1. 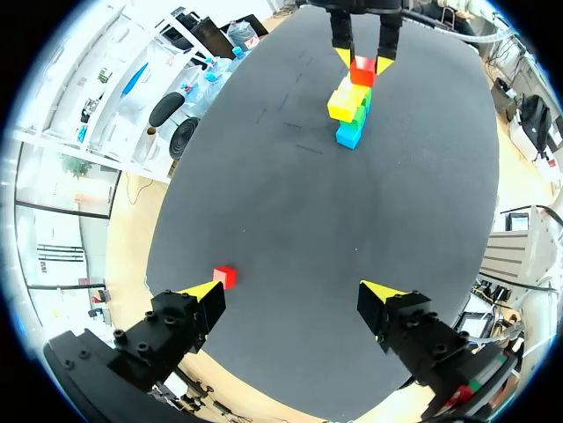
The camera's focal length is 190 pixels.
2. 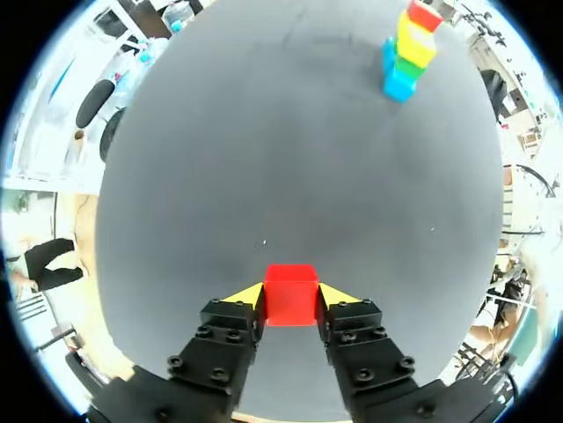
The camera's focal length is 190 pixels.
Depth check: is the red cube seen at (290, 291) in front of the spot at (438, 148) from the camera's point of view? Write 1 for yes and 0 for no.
1
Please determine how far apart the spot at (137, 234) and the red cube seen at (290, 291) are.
19.6 cm
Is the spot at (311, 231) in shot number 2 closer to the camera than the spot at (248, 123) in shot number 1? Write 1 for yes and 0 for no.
1
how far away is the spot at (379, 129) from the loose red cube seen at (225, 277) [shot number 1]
36.0 cm
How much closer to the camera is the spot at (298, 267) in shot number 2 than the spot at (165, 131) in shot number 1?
100.3 cm
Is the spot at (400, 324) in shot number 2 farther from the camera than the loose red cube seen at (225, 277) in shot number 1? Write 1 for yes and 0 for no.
0
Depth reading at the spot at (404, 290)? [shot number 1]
22.6 cm
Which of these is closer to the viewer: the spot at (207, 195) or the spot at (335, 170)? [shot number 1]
the spot at (335, 170)
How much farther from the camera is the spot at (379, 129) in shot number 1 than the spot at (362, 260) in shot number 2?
9.2 cm
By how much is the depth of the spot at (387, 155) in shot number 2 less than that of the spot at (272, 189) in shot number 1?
14.0 cm
